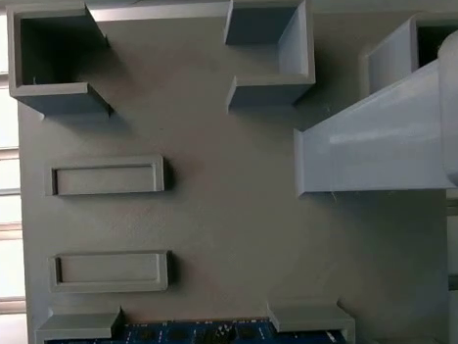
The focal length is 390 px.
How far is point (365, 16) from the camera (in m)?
0.197
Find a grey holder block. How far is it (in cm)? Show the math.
Pixel: (140, 271)
Opposite edges: (50, 274), (167, 270)
Size in pixels = sqrt((167 - 50)^2 + (274 - 270)^2) = 117 px
Physical size ≈ 5.6 cm
Depth = focal length * physical size / size in pixels = 390 * 5.6 / 117 = 18.7 cm
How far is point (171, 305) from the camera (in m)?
0.198
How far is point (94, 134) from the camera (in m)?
0.198
